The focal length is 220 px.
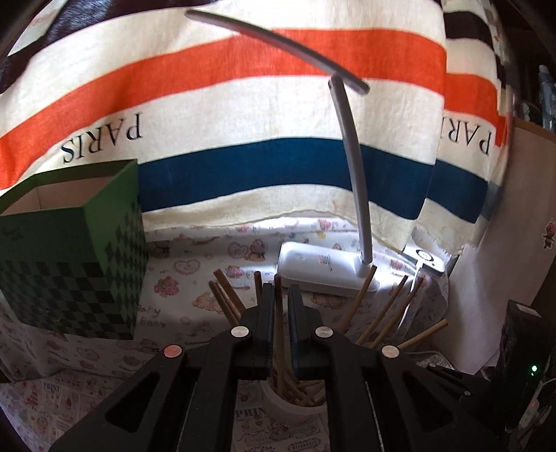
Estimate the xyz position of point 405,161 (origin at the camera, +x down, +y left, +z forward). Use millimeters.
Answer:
(-66, -127, 183)

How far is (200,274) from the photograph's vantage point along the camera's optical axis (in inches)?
9.61

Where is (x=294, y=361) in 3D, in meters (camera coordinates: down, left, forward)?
(0.048, -0.006, 0.066)

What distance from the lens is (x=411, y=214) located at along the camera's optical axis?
20.3 cm

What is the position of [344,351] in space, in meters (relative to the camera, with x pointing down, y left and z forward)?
(0.043, -0.023, 0.064)

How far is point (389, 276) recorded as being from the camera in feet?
0.974

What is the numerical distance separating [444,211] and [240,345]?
1.009 feet

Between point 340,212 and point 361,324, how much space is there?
0.174 m

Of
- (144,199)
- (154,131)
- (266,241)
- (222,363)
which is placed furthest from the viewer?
(266,241)

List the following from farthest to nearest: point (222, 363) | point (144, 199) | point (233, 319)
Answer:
point (144, 199) → point (233, 319) → point (222, 363)

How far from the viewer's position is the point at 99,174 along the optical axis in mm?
179

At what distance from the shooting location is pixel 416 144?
0.561ft

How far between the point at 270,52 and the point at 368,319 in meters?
0.379

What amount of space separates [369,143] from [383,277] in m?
0.195

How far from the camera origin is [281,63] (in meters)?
0.190

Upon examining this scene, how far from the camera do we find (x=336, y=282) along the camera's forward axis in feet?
0.789

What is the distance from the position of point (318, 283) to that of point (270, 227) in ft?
0.354

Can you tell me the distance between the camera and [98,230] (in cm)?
10.6

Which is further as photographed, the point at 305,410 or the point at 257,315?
the point at 305,410

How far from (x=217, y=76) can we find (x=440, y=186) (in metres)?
0.324

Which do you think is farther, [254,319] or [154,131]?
[154,131]

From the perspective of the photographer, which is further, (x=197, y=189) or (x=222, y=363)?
(x=197, y=189)

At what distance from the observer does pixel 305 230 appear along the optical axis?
1.068 ft
